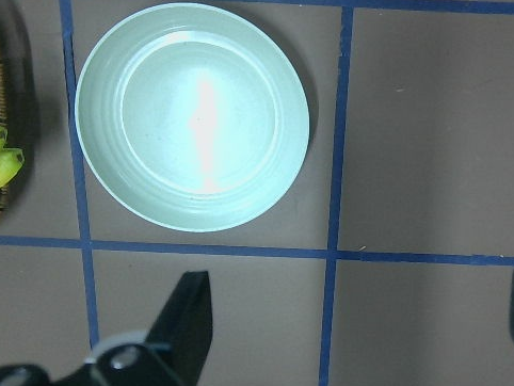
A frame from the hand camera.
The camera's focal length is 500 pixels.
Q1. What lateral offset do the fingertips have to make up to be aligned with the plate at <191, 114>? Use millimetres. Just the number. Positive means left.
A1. 136

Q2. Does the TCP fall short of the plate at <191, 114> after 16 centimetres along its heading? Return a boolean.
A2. true

